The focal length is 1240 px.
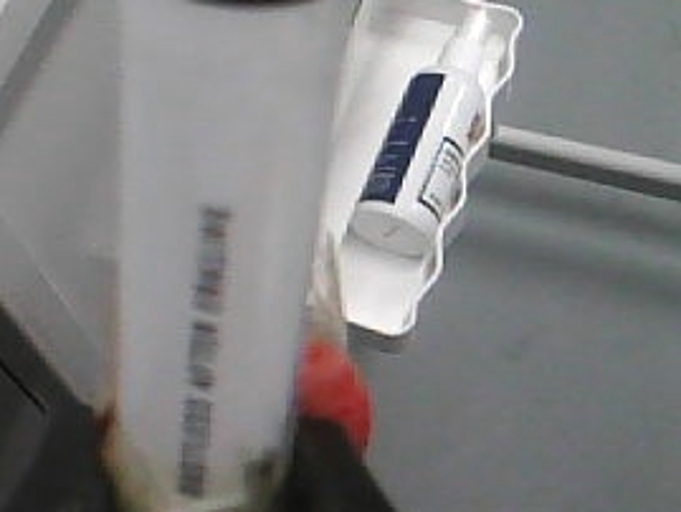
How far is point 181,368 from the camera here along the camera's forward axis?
0.093 m

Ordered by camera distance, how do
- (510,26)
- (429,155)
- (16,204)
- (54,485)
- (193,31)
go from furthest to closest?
(510,26), (429,155), (16,204), (54,485), (193,31)

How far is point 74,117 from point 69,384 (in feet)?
0.314

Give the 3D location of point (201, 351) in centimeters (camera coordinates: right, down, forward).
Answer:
(-1.0, 0.7, 9.2)

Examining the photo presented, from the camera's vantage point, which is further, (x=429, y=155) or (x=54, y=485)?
(x=429, y=155)

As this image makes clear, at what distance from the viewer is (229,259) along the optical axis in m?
0.087

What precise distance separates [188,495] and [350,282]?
522 millimetres

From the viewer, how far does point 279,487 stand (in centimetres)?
10.1

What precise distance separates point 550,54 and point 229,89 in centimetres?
117.2

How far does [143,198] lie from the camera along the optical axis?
0.085 metres

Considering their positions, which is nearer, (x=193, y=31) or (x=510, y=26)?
(x=193, y=31)

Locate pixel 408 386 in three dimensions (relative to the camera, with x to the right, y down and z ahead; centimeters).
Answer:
(5.6, 10.9, 107.6)

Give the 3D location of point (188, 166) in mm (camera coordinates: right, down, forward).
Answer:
(-10, -6, 82)

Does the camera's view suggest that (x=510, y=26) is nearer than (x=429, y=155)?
No

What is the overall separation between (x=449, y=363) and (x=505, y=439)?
0.077 m

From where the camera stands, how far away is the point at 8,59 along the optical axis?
1.098 feet

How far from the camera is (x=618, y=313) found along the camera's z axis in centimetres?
108.9

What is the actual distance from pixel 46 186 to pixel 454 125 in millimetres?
283

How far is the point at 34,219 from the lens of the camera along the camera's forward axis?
15.41 inches

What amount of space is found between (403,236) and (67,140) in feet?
0.814

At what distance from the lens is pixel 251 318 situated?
9.1cm

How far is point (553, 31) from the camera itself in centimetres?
123.0

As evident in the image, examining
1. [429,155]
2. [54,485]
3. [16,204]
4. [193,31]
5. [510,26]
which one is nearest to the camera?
[193,31]
